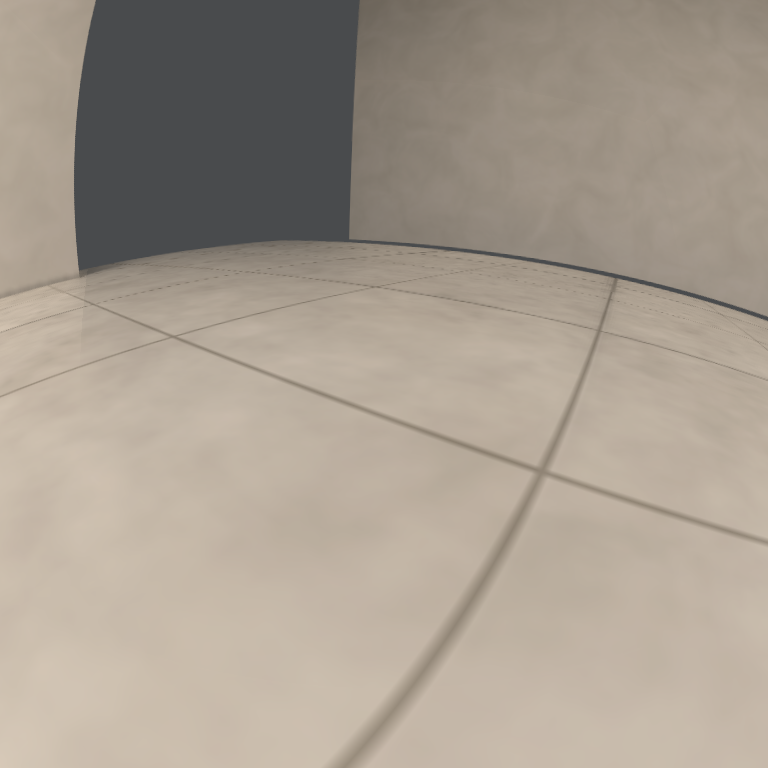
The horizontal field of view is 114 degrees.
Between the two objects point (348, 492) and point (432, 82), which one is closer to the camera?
point (348, 492)

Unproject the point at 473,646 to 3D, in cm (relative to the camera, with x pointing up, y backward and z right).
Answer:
(-12.9, -15.7, 4.4)

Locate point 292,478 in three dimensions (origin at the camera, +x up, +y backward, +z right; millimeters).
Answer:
(-71, -279, -69)

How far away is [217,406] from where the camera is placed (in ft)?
1.237

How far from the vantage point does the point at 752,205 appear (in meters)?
1.664

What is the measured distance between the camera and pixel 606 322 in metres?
0.837

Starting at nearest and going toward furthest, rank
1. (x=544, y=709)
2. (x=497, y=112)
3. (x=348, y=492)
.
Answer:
(x=544, y=709)
(x=348, y=492)
(x=497, y=112)

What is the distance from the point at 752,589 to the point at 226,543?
35.7cm

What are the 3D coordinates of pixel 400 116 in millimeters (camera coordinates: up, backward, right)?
(2504, -3026, 154)

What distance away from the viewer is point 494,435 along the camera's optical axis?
0.346m

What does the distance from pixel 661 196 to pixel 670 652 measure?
311.1 cm

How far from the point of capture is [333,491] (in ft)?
0.879

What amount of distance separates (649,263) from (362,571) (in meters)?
3.081

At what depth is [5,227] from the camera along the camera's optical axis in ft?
3.913

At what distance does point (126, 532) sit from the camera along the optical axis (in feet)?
0.674

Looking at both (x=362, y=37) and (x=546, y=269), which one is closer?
(x=546, y=269)

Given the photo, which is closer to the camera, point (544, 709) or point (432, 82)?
point (544, 709)

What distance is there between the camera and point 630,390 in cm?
45.5

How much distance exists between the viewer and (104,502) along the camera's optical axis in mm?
227

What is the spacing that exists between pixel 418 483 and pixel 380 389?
6.62 inches

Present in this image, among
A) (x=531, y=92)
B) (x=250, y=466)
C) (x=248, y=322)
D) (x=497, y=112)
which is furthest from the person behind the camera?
(x=497, y=112)

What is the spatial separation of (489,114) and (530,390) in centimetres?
319.1

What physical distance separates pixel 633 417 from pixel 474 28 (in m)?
3.719
